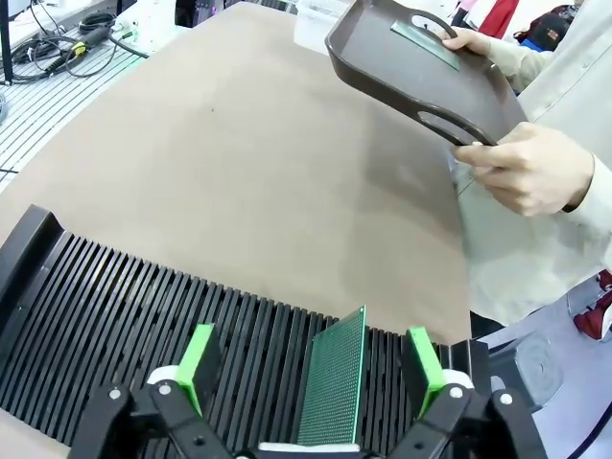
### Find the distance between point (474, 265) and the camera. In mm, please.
517

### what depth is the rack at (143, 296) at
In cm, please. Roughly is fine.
27

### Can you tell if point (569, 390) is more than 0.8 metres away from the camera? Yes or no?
Yes.

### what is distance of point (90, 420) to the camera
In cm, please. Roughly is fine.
7

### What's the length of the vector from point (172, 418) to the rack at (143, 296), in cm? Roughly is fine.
22

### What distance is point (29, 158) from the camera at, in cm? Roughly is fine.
49

